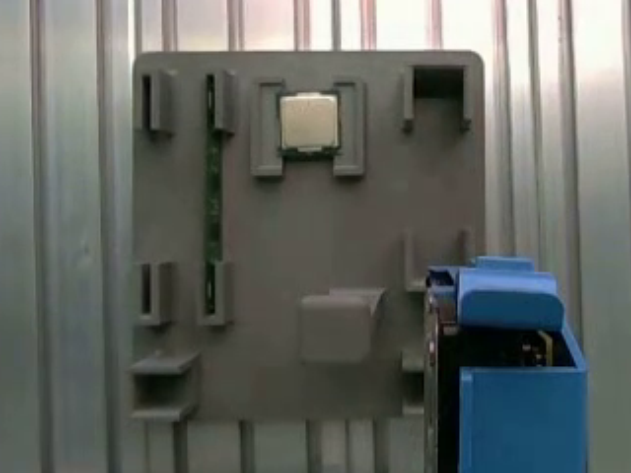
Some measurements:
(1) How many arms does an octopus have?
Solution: Eight arms.
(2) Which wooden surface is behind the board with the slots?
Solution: It's ridged metal, not wood.
(3) What distance separates pixel (241, 207) from the camera, in mm? Leave out the unit.
Solution: 466
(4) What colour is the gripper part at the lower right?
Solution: It is blue.
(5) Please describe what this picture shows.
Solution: A grey plastic board with slots and holders, holding a square chip and a thin green circuit board, sits on a ridged metal surface with part of a blue gripper at the lower right.
(6) Say the depth of the small chip near (304, 119). I need it in mm. Leave out the unit.
Solution: 449
